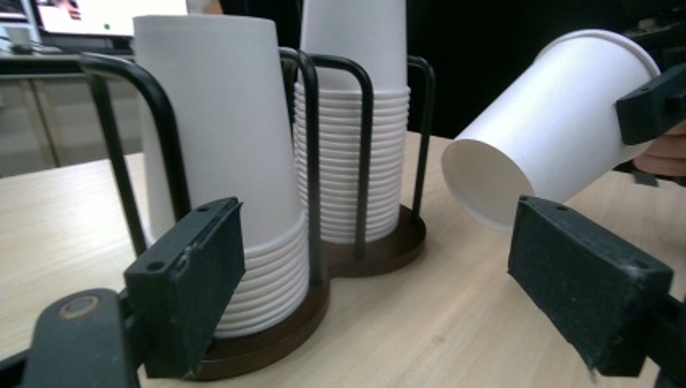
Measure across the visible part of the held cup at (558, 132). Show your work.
True span ≈ 5.8 cm
Opposite edges: (511, 85), (600, 174)
Span in pixels = sqrt((600 - 511)^2 + (174 - 85)^2) = 126 px
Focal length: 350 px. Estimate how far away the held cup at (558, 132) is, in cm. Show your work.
Depth = focal length * true span / span in pixels = 350 * 5.8 / 126 = 16.1 cm
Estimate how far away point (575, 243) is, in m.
0.070
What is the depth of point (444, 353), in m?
0.167
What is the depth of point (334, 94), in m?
0.199
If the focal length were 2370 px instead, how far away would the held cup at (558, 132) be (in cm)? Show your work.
Depth = focal length * true span / span in pixels = 2370 * 5.8 / 126 = 109.1 cm
